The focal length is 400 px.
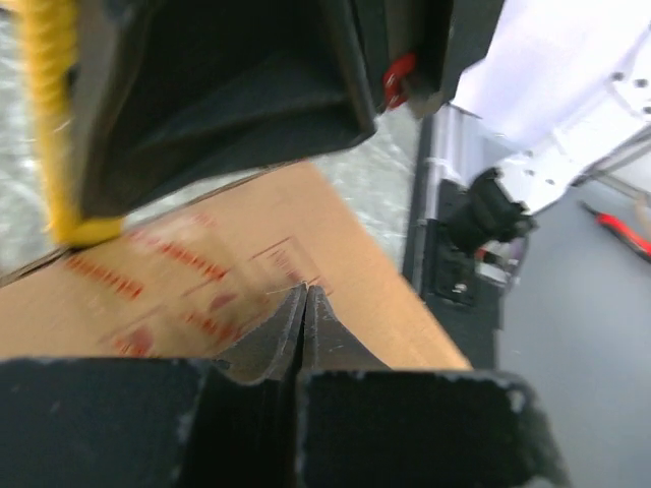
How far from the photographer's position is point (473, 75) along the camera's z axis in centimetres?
67.0

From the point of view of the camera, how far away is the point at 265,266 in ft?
0.517

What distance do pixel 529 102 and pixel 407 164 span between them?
0.875ft

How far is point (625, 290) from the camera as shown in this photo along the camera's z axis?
0.664 meters

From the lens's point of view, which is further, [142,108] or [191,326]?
[191,326]

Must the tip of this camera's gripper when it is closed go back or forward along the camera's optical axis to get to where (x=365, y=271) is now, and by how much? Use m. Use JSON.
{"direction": "forward", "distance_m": 0.025}

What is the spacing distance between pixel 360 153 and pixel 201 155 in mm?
505

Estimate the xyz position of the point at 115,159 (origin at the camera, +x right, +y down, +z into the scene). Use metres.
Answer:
(-0.046, -0.019, 0.087)

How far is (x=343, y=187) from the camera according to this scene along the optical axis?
54.4 cm

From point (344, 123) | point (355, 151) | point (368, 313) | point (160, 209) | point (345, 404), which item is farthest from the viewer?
point (355, 151)

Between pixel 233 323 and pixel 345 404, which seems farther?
pixel 233 323

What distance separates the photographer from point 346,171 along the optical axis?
1.835 ft

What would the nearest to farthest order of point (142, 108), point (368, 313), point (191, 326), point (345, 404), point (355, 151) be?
1. point (345, 404)
2. point (142, 108)
3. point (191, 326)
4. point (368, 313)
5. point (355, 151)

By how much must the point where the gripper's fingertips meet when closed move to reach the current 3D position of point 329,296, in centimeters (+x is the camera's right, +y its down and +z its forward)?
(0.8, 0.3, 1.3)

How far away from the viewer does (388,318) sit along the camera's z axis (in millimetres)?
167

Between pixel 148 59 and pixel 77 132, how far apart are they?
0.026 metres

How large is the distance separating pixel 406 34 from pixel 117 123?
5.7 cm

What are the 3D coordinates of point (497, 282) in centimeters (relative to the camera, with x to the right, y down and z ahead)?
(24.5, 5.0, 56.0)

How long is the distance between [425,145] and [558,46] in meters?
0.241

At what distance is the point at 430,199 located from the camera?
1.918 feet

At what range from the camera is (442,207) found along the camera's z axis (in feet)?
1.898

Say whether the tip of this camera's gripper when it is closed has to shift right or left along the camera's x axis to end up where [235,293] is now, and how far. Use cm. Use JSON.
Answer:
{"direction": "left", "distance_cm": 2.7}

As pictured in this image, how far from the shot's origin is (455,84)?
0.273 feet

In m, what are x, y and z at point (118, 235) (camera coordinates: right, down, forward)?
(-0.073, -0.004, 0.140)

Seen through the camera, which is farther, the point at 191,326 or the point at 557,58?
the point at 557,58

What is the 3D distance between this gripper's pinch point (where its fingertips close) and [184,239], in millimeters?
51

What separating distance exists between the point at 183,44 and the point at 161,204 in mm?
402
